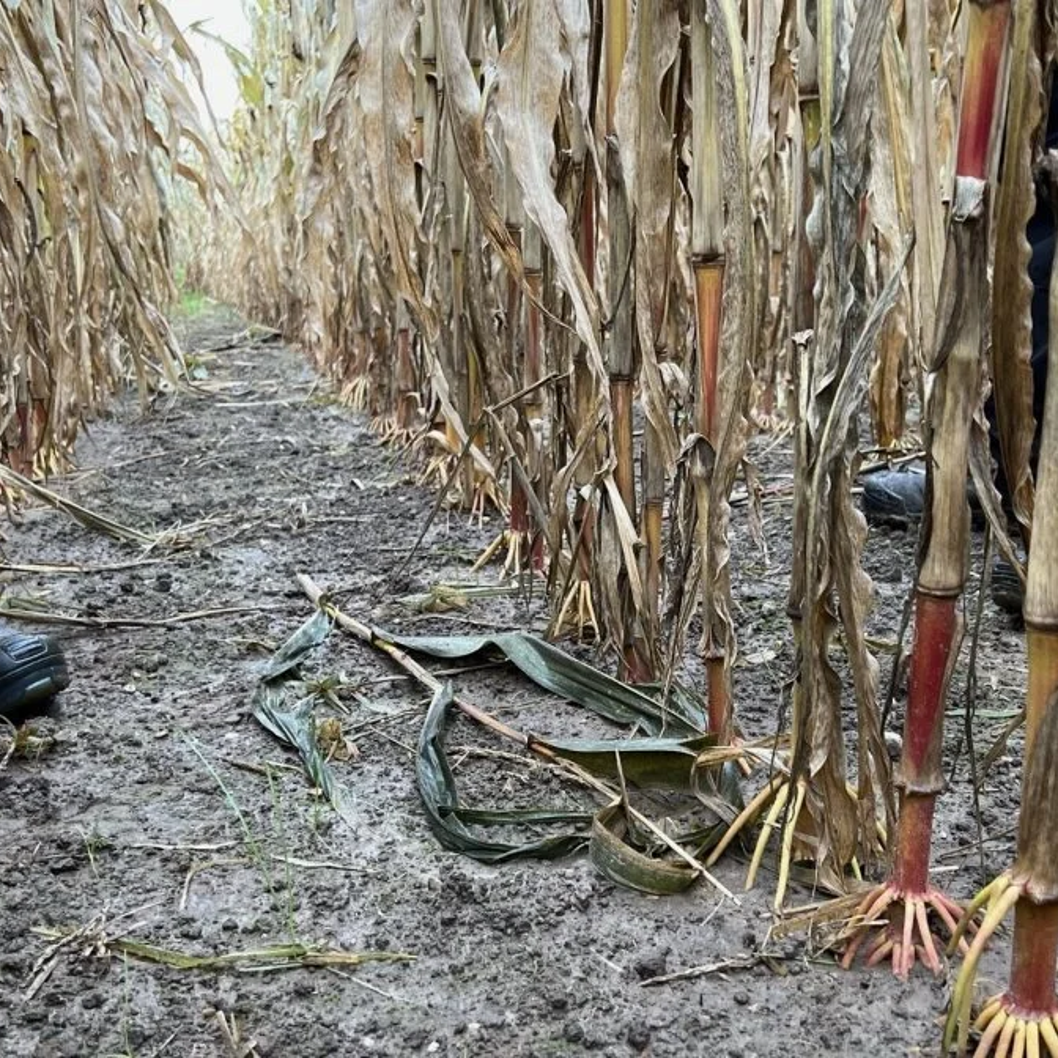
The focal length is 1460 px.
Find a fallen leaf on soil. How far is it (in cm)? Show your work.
Location: (243, 956)
Opposite edges: (35, 929), (413, 961)
Size in the image = √((413 - 35)² + (961 - 929)²) = 379 px
Real size ≈ 29.4 cm
Depth = focal length · real size / size in the image = 1460 · 29.4 / 379 = 113.3 cm
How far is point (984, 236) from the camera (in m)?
0.943
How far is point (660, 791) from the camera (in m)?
1.384
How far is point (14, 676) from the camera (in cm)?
154.9
